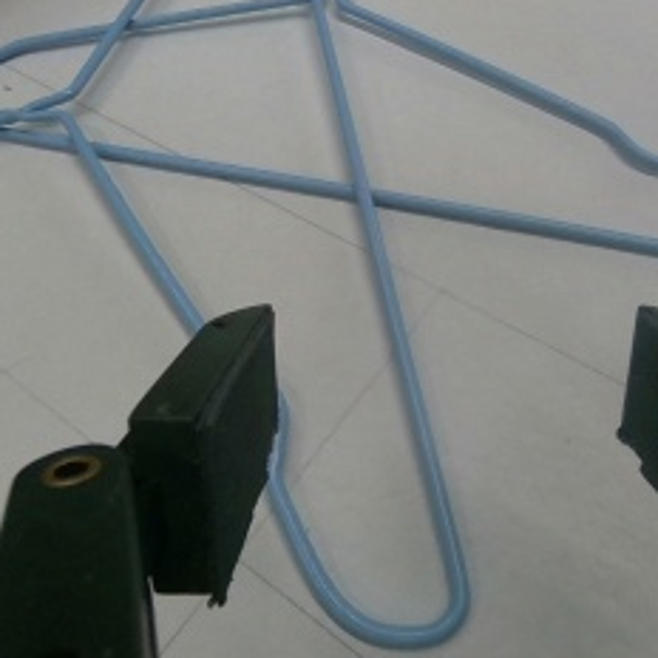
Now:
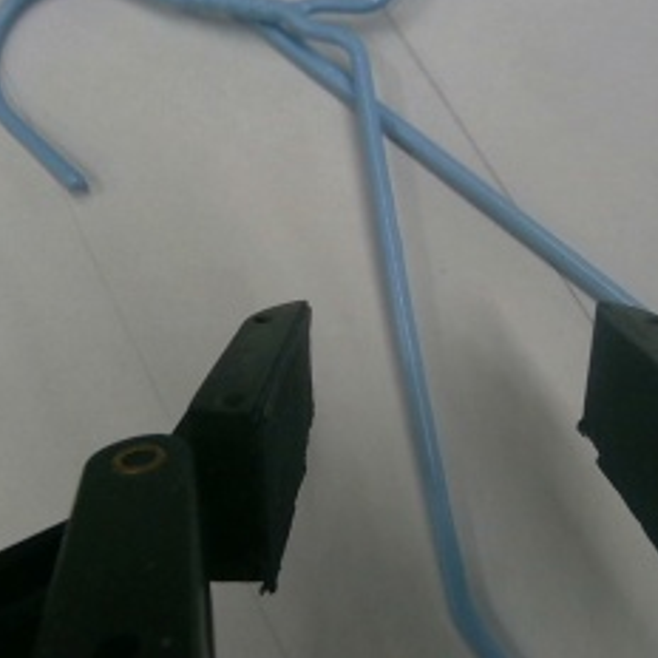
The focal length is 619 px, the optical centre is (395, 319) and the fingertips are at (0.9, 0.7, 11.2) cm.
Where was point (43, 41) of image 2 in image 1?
out of view
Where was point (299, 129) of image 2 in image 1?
[40, 173]
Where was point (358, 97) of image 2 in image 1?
[76, 144]
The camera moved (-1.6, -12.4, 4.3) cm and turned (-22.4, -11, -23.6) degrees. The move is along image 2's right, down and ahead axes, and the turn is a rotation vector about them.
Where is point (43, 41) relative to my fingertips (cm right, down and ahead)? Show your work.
In image 1: out of view, so can't triangulate
Depth by eye ≈ 16.0 cm
Right of the camera ≈ -9.2 cm
Down from the camera ≈ -7.3 cm
Offset = (right, down, depth) − fingertips = (-9.2, -7.3, 16.0) − (0.9, 0.7, 11.2) = (-10.1, -8.0, 4.8) cm
Between the fingers? no
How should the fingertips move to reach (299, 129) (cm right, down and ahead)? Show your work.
In image 1: (40, 173)
Lens distortion: small
With the camera's turn undone = (40, 173) rotated by (22.4, 11, 23.6) degrees = (271, -230)
Parallax in y = -230 − 129 = -359 px
Pixels from centre = -230 − 319 = -549 px
Depth = (focal length × move down − pixels from centre × move ahead) ÷ parallax = (619 × (-12.4) − (-549) × 4.3) ÷ (-359) = (-7675.6 − (-2360.7)) ÷ (-359) = -5314.9 ÷ (-359) = 14.8 cm
Right of the camera = (x − centre x) × depth ÷ focal length = (299 − 395) × 14.8 ÷ 619 = -2.3 cm
Down from the camera = (y − centre y) × depth ÷ focal length = (129 − 319) × 14.8 ÷ 619 = -4.5 cm
Offset = (right, down, depth) − fingertips = (-2.3, -4.5, 14.8) − (0.9, 0.7, 11.2) = (-3.2, -5.2, 3.6) cm
Between the fingers? no
